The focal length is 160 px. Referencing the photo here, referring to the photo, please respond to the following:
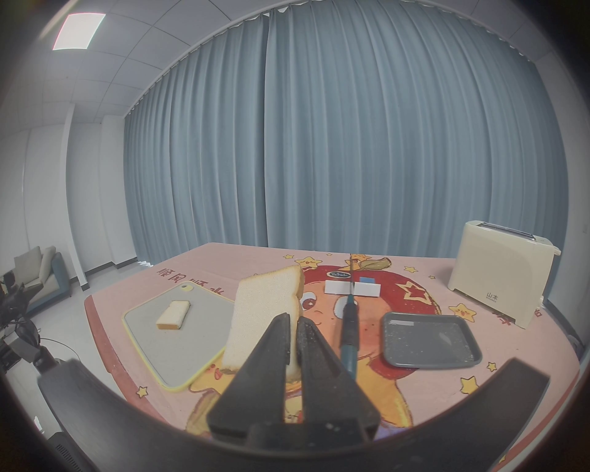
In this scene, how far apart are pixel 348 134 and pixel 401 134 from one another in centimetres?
32.9

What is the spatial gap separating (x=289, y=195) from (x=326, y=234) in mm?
366

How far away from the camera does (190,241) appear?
1570 millimetres

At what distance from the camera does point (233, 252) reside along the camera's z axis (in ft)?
1.95

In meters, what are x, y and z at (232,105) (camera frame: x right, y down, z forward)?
(-0.492, -1.034, 0.990)

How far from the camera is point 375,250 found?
98.6cm

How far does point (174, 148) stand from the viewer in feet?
4.33

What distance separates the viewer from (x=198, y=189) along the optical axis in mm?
1358

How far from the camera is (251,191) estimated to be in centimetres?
112.9

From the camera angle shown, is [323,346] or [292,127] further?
[292,127]

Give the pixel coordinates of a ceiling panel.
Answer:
[76,31]

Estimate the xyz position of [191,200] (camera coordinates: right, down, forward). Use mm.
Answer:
(-1032, -355, 1398)

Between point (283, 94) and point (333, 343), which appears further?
point (283, 94)

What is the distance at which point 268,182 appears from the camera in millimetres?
1053

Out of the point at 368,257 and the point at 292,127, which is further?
the point at 292,127

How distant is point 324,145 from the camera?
909mm

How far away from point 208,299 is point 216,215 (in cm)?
124.5

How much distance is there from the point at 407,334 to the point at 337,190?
90.5cm
